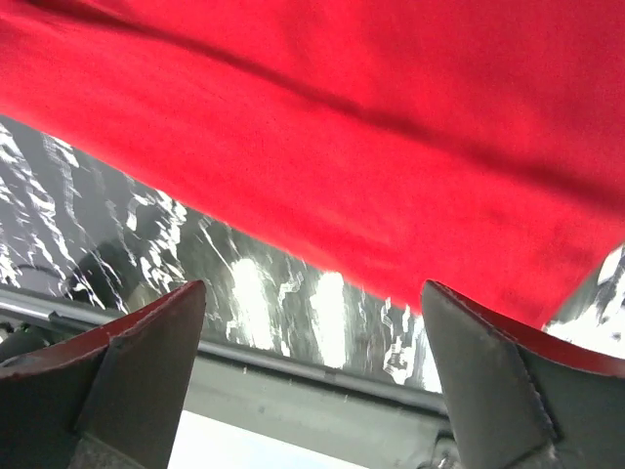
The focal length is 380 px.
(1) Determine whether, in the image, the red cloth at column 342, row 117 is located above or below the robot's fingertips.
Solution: Above
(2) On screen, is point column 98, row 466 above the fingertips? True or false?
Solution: False
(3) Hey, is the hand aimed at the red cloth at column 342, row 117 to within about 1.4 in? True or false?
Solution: True
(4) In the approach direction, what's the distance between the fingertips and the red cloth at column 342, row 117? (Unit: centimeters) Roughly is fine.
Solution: 11 cm
